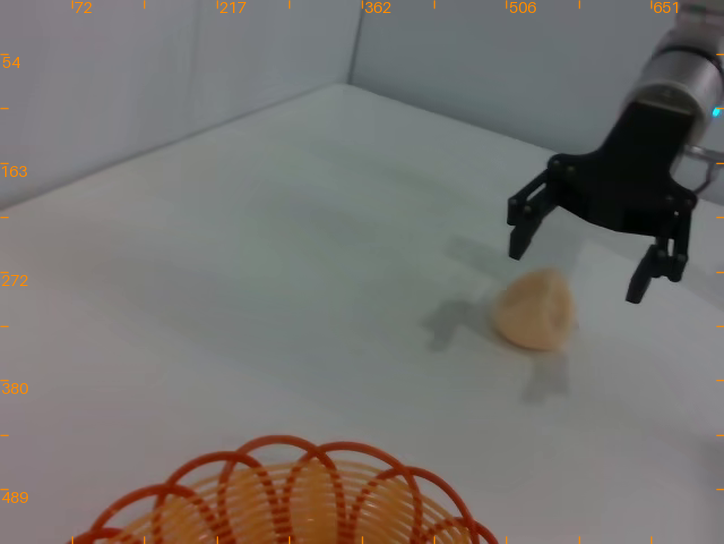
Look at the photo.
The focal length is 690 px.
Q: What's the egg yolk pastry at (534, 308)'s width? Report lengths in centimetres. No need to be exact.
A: About 5 cm.
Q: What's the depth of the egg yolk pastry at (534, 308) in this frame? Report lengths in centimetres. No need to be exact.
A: Roughly 44 cm.
